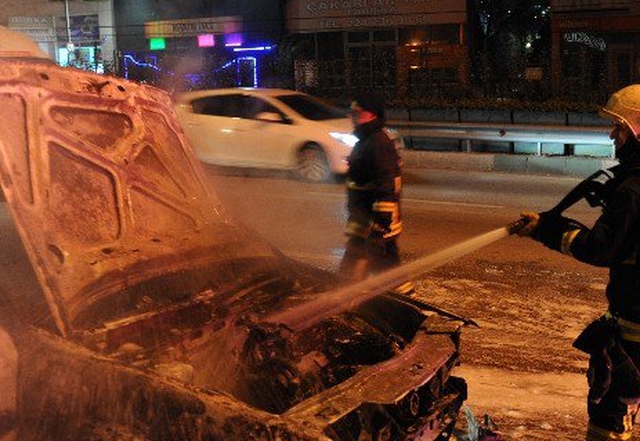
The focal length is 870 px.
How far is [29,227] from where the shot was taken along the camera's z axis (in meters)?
3.55

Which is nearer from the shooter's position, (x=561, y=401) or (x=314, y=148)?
(x=561, y=401)

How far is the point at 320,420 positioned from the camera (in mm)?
3048

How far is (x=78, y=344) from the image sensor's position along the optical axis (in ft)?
10.8

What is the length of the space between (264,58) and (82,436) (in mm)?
33672

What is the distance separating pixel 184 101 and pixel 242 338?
1278 centimetres

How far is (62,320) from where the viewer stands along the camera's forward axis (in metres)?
3.43

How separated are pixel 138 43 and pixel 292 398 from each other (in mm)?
39272

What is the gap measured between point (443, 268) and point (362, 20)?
89.7 feet

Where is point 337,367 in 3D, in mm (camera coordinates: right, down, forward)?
(86, 698, 4095)

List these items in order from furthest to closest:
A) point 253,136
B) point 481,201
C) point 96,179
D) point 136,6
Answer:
1. point 136,6
2. point 253,136
3. point 481,201
4. point 96,179

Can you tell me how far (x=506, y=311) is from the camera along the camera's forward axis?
6923mm

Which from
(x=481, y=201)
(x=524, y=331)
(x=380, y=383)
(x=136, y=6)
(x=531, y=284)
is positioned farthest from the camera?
(x=136, y=6)

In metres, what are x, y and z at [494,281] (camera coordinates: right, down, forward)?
(1.58, 0.55, 7.85)

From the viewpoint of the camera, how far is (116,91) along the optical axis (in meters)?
4.55

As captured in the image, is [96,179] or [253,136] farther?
[253,136]

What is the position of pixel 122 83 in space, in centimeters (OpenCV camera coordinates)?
(-106, -73, 466)

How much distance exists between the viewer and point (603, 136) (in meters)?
16.1

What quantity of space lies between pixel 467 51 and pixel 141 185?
87.3 ft

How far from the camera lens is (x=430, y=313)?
14.1 ft

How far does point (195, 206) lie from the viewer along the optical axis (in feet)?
15.2

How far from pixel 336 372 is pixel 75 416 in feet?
4.44

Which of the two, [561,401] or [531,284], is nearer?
[561,401]
